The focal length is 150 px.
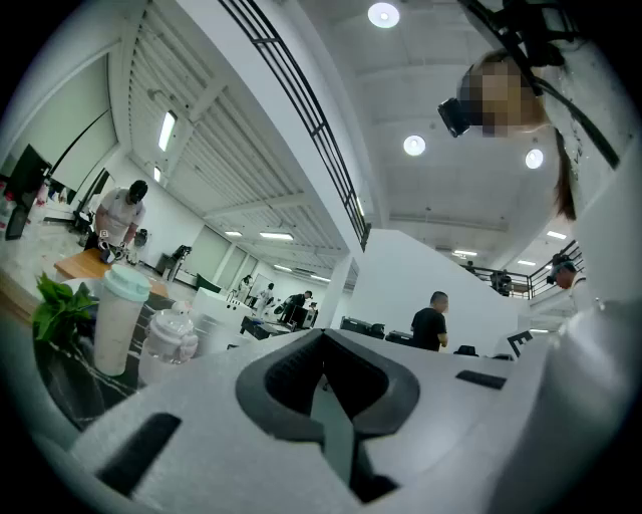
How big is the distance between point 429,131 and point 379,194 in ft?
8.12

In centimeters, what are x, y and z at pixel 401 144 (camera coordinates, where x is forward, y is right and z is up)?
(338.7, 229.4, 315.7)

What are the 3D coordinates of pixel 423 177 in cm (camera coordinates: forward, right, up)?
(399.9, 333.6, 254.2)

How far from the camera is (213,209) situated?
431.1cm

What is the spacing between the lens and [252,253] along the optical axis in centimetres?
628.4

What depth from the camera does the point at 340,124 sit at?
109.93 inches

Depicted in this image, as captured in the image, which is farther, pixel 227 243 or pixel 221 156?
pixel 227 243

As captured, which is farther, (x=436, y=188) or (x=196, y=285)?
(x=196, y=285)

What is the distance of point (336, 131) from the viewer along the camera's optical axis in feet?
9.06

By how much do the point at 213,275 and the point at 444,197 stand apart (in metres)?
9.59

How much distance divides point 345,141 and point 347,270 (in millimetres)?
3092

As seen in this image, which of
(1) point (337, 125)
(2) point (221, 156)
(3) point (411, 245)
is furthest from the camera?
(3) point (411, 245)

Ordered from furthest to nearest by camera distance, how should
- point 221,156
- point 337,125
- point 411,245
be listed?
1. point 411,245
2. point 337,125
3. point 221,156

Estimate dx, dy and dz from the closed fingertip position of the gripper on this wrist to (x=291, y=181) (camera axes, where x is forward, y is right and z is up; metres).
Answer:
(2.165, -0.474, 1.261)

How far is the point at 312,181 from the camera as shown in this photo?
1.84 metres

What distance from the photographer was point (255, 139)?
1.67 metres

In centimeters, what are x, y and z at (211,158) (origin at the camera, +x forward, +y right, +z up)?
(216.0, -202.7, 182.1)

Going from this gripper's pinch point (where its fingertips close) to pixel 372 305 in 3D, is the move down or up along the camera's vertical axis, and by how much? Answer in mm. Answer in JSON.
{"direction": "down", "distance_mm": 1126}

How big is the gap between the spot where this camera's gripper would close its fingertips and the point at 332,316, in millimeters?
2933

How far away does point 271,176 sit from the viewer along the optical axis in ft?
7.50

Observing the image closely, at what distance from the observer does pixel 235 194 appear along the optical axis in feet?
10.28

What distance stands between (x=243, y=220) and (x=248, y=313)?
9.138ft

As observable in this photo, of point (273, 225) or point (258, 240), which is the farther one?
point (258, 240)

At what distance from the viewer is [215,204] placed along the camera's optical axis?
3933 millimetres

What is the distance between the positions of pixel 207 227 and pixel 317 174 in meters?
5.59

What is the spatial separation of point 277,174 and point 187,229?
4929 millimetres

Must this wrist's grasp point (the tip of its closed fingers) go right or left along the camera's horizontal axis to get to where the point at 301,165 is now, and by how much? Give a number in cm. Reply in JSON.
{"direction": "left", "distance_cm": 23.0}
